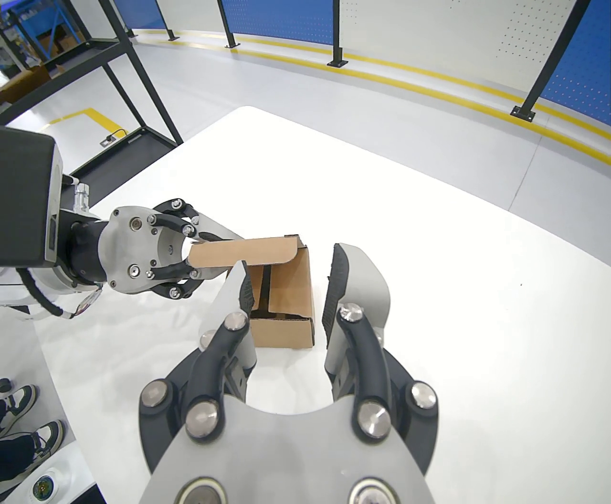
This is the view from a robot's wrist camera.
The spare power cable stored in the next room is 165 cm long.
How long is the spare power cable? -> The spare power cable is 165 cm long.
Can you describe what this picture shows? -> Two robot grippers are at an open cardboard box on a white table, with a black rack, blue and white panels and a yellow floor line in the background.
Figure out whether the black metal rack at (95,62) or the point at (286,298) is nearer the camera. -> The point at (286,298) is closest.
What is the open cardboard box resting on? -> A white table.
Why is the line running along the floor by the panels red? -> It isn't red; it's yellow.
